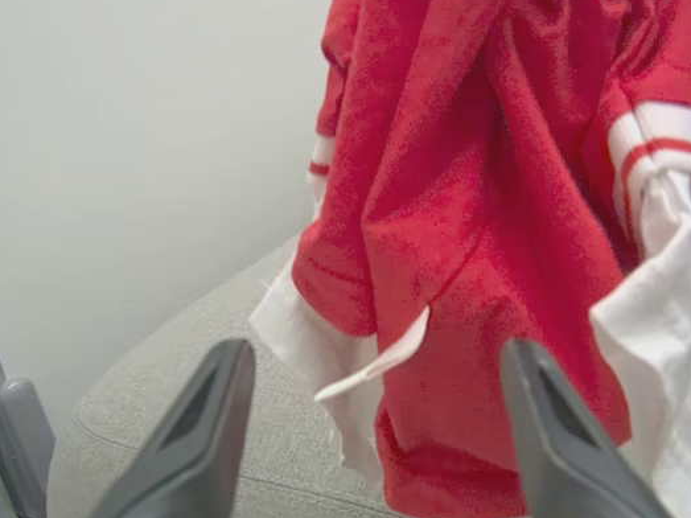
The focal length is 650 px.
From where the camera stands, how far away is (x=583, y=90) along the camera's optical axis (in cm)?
15.9

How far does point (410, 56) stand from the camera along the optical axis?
0.16m

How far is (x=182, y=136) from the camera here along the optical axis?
94.7 cm

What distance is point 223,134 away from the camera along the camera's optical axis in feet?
3.38

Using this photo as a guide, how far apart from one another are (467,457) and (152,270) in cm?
78.0

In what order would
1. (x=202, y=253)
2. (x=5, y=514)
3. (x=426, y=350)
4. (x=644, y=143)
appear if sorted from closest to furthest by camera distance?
(x=644, y=143) < (x=426, y=350) < (x=5, y=514) < (x=202, y=253)

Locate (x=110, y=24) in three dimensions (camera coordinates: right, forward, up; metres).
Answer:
(-0.275, 0.810, 0.276)

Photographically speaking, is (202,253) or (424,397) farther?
(202,253)

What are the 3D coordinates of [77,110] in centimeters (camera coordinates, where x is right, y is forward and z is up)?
(-30.2, 77.5, 16.8)

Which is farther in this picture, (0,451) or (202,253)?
(202,253)

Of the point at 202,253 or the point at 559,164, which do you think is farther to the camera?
the point at 202,253

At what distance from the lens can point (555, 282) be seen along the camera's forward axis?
158mm

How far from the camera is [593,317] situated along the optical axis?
0.435 ft

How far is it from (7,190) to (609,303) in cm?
70.1

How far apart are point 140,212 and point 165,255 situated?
77mm

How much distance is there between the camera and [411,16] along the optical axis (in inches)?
6.34

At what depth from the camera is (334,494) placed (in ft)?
1.14

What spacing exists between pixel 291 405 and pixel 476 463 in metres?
0.23

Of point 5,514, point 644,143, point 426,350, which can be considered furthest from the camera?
point 5,514

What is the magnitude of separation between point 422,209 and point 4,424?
69.7cm

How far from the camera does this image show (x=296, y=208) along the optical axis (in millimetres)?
1244

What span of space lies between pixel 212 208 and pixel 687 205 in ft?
3.02

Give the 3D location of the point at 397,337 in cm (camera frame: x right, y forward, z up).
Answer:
(1.4, 16.9, -2.1)
